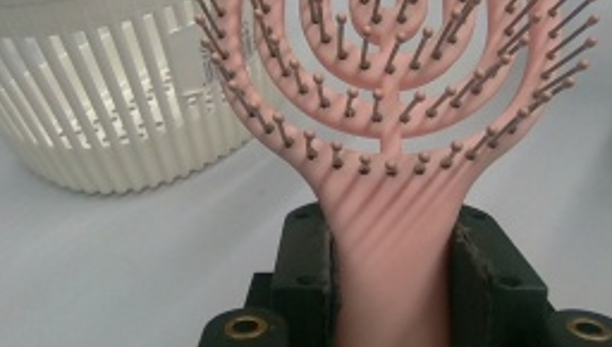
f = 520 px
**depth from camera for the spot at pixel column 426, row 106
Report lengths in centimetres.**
Roughly 8.4 cm from the viewpoint.

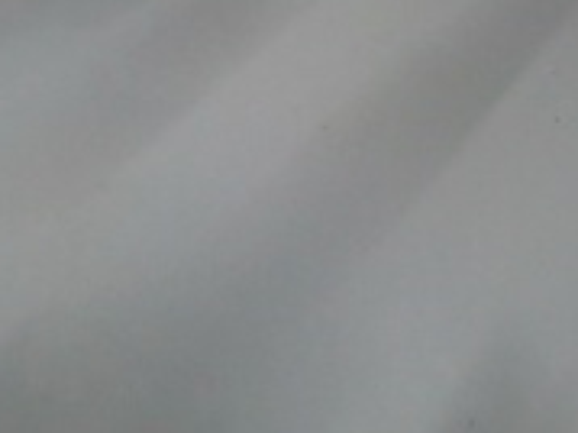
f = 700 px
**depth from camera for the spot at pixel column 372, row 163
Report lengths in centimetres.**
Roughly 18.3 cm from the viewpoint.

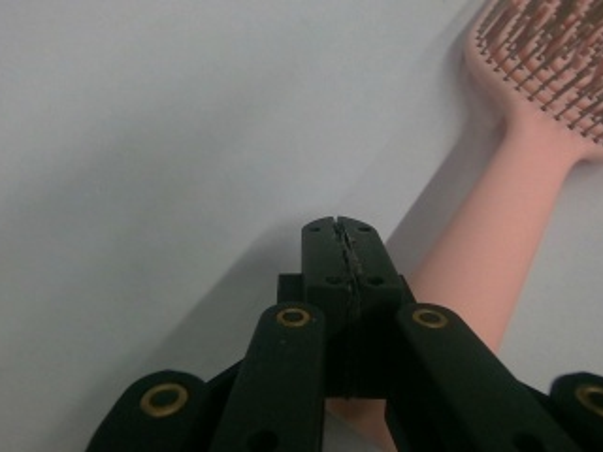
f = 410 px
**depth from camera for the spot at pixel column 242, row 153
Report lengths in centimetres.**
Roughly 12.8 cm from the viewpoint.

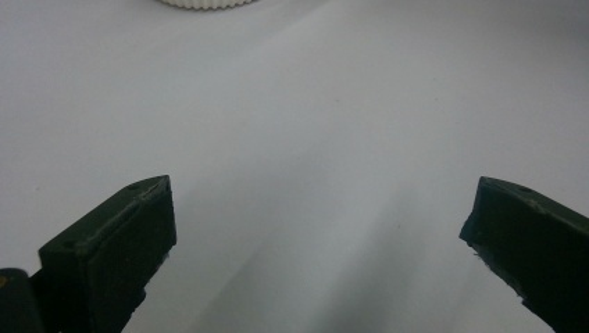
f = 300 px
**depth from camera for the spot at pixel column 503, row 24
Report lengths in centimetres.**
Roughly 25.2 cm from the viewpoint.

